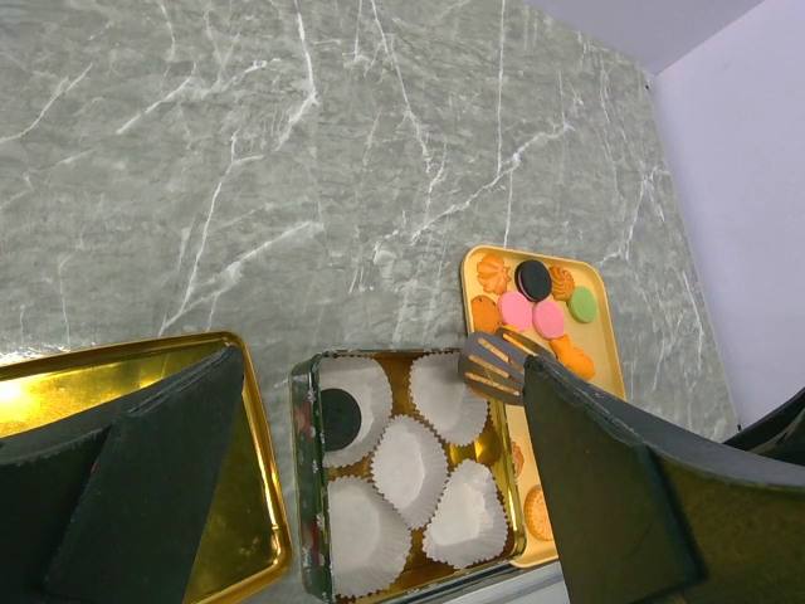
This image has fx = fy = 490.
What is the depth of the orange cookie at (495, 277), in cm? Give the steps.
True size ≈ 4.4 cm
Edges: (484, 255), (502, 292)
Apparent size = √((502 − 484)² + (292 − 255)²) = 41 px
Depth = focal length × true size ÷ apparent size = 490 × 4.4 ÷ 41 = 52.6 cm
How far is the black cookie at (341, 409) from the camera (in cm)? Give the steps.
True size ≈ 4.3 cm
Edges: (340, 389), (343, 447)
Apparent size = √((343 − 340)² + (447 − 389)²) = 58 px
Depth = focal length × true size ÷ apparent size = 490 × 4.3 ÷ 58 = 36.3 cm
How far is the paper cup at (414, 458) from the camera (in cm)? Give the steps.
True size ≈ 6.8 cm
Edges: (393, 506), (428, 428)
Apparent size = √((428 − 393)² + (506 − 428)²) = 85 px
Depth = focal length × true size ÷ apparent size = 490 × 6.8 ÷ 85 = 39.2 cm
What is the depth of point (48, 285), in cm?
31.4
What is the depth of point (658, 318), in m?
0.674
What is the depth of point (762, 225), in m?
0.746
